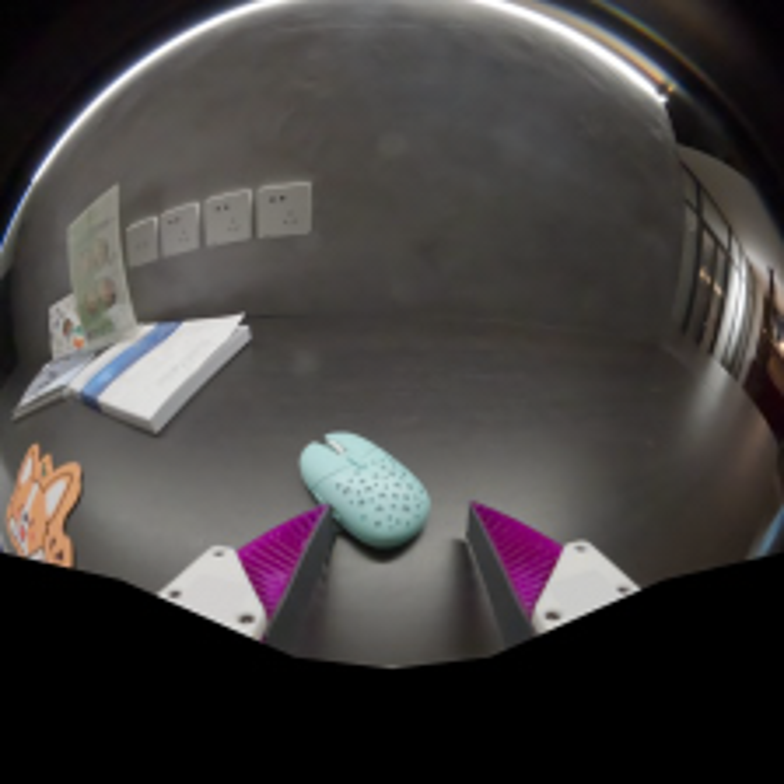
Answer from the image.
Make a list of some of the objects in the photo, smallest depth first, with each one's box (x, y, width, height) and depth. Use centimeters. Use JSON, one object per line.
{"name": "mint green computer mouse", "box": [301, 434, 129, 116], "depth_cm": 17.8}
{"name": "white paper stack", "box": [70, 315, 182, 119], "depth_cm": 28.4}
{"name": "white wall socket", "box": [161, 203, 39, 53], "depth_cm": 37.7}
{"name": "white wall socket", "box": [203, 189, 49, 56], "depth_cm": 38.7}
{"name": "white wall socket", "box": [256, 182, 56, 56], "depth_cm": 40.0}

